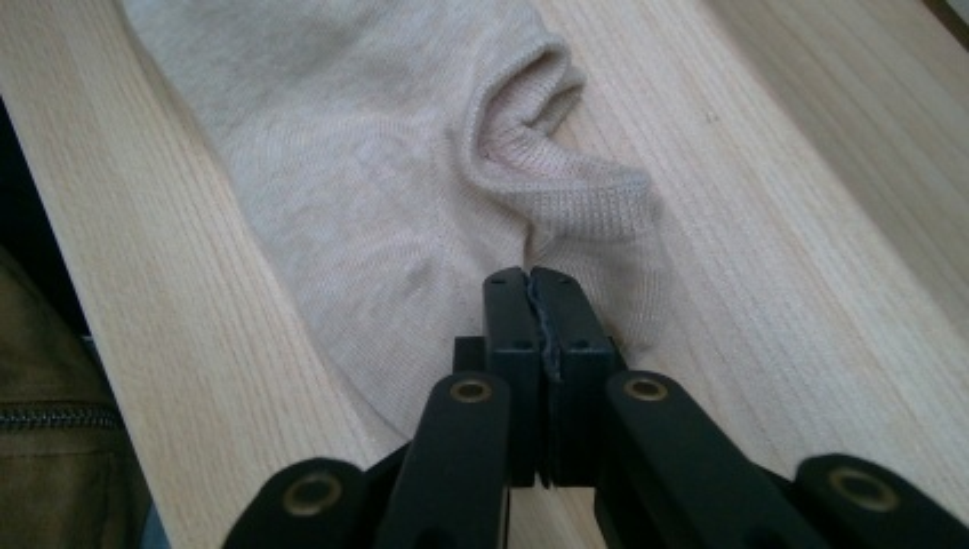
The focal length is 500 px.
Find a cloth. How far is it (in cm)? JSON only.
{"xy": [378, 108], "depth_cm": 12.8}
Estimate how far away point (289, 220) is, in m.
0.124
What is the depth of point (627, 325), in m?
0.106
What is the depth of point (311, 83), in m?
0.131
